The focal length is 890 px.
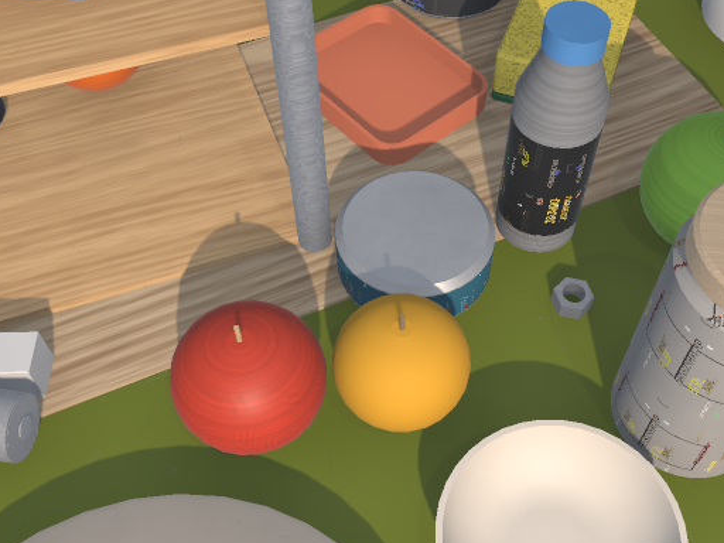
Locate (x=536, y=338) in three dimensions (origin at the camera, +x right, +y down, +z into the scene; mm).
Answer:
(93, 36, 468)

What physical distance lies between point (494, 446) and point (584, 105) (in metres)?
0.165

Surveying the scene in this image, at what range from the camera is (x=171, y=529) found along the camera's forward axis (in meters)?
0.396

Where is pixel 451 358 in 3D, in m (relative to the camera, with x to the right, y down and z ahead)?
(0.041, 0.040, 0.402)

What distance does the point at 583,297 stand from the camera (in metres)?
0.477

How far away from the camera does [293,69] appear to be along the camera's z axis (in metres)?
0.395

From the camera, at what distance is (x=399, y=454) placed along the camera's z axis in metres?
0.431

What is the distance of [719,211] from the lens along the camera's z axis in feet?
1.082

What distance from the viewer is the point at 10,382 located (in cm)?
43.9

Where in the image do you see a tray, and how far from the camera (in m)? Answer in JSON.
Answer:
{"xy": [393, 84], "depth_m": 0.576}

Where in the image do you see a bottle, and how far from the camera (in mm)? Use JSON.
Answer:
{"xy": [555, 129], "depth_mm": 421}

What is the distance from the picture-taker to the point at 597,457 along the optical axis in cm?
40.7

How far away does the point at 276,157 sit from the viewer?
0.537 meters
